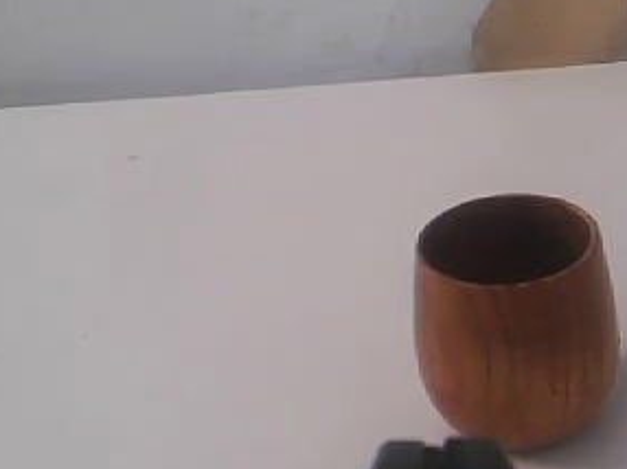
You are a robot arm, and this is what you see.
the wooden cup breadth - 71 millimetres
